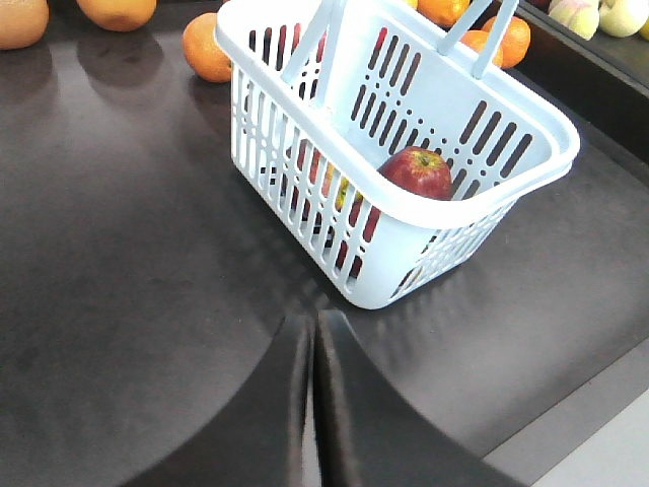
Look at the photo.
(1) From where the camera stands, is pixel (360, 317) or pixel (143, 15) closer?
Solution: pixel (360, 317)
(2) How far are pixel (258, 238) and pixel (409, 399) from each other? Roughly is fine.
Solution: ~8 inches
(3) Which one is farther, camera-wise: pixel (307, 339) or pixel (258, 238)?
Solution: pixel (258, 238)
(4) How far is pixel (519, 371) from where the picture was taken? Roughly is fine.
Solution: ~17 inches
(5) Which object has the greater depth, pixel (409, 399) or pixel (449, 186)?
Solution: pixel (449, 186)
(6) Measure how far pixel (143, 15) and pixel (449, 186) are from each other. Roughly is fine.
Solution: ~18 inches
